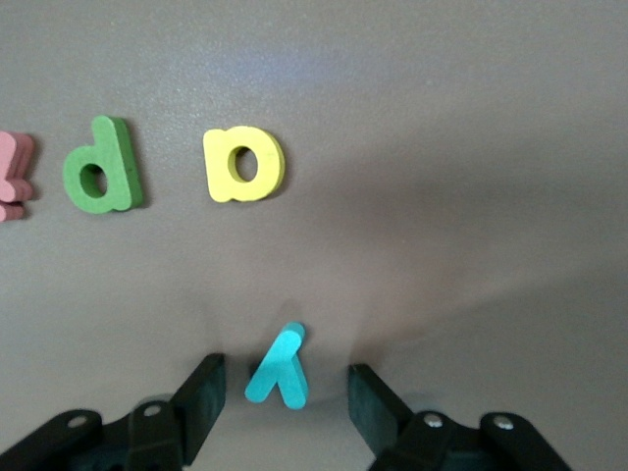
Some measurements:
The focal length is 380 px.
The spot at (437,371) or the spot at (482,130), which one's closer?
the spot at (482,130)
The spot at (133,110) or the spot at (226,449), which one's closer?
the spot at (133,110)
what depth is the spot at (456,253) at
(Unit: inches)
about 5.2 in
How much distance lies between the spot at (437,371) and the spot at (133,110), point to point in inches?
about 5.7 in
Please determine how far apart the spot at (598,411) and the spot at (456,253) are. (Unit: inches)
about 3.2 in
Quick sanity check: the spot at (598,411) more than 7.8 in out from the camera?
no
